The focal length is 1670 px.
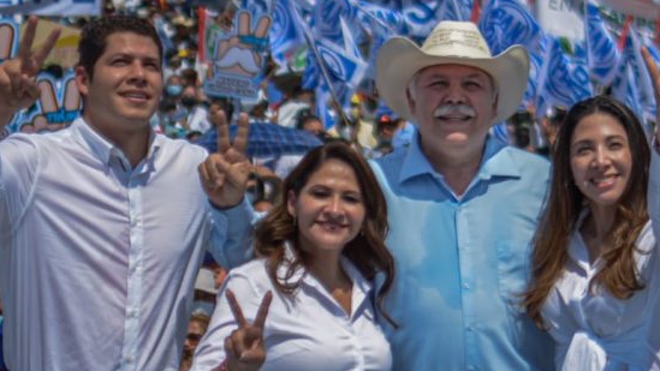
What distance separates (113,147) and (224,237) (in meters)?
0.35

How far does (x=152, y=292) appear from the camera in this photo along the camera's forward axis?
12.4 feet

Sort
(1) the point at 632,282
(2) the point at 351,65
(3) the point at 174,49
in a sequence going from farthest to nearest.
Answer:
(3) the point at 174,49, (2) the point at 351,65, (1) the point at 632,282

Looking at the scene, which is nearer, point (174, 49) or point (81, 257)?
point (81, 257)

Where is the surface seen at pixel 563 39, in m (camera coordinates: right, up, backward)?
(2.17, 1.37, -15.50)

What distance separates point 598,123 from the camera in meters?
3.66

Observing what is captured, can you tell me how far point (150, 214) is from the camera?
12.5 feet

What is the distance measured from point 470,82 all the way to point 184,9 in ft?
80.8

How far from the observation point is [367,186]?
3.80m

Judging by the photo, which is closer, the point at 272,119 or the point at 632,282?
the point at 632,282

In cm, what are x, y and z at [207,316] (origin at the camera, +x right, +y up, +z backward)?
(-53, -57, -732)

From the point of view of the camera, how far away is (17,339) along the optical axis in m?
3.78

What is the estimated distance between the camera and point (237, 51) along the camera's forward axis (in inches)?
514

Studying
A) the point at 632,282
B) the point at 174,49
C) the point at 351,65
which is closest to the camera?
the point at 632,282

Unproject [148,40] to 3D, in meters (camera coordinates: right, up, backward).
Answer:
(-0.41, 0.33, -3.88)

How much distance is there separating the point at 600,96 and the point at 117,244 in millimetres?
1142

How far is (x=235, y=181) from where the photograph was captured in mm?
3827

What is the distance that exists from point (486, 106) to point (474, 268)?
0.41 metres

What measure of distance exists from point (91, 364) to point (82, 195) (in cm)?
38

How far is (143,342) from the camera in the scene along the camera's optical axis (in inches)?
148

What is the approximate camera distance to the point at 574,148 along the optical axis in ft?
12.1

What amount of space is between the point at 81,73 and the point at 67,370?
70 cm

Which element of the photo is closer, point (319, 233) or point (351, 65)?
point (319, 233)
